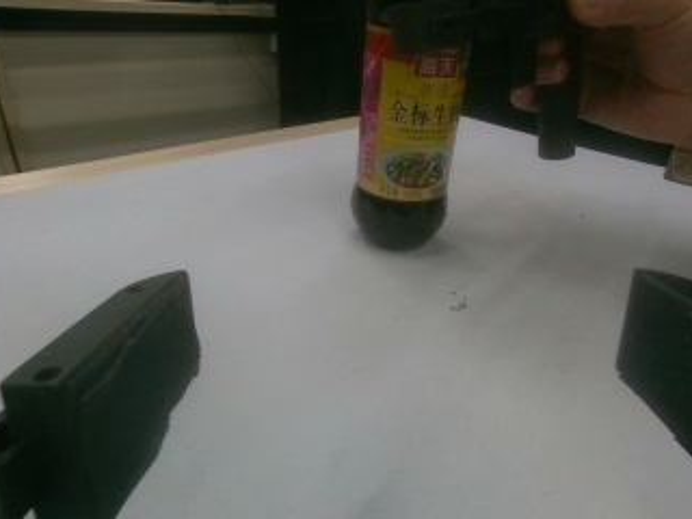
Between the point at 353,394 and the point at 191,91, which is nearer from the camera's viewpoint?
the point at 353,394

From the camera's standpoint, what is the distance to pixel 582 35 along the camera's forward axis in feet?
0.89

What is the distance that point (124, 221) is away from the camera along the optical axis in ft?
1.10

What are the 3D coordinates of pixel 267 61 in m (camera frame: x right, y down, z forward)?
(-0.300, -0.755, 1.796)

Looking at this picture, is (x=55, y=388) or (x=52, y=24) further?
(x=52, y=24)

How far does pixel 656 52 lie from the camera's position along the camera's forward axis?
0.812 ft

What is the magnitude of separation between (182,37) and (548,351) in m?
1.62

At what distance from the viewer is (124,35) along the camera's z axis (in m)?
1.39

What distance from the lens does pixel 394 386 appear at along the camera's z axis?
0.699 feet

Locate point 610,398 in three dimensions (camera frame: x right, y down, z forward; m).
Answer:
(0.123, 0.065, 0.213)

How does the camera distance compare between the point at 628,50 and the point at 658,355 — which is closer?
the point at 658,355

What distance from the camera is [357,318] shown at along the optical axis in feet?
0.84

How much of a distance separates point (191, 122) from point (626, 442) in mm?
1716

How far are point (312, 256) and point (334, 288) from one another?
40 mm

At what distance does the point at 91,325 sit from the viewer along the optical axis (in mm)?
69

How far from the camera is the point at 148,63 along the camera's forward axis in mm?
1479

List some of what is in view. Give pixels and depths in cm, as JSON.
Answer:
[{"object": "yellow label", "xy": [411, 124], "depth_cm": 27.0}]

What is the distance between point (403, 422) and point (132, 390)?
14.6 centimetres
